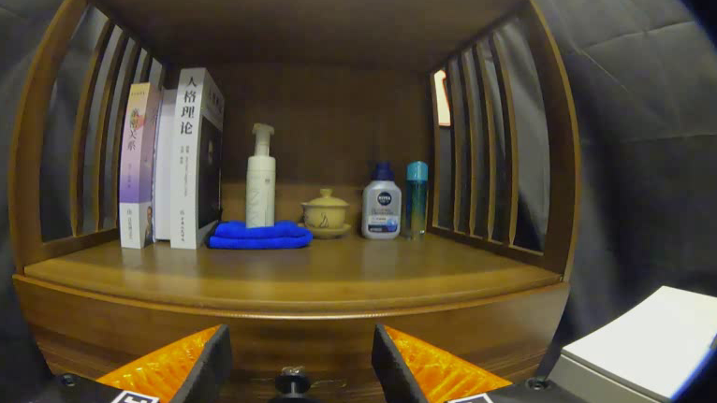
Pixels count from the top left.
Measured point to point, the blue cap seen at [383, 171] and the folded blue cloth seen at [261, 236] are 215 millimeters apart.
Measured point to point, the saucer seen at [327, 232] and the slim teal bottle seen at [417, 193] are 159 millimeters apart.
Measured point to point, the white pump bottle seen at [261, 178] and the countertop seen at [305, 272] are 197 millimeters apart.
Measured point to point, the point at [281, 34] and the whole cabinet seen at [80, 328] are 490 millimeters apart.
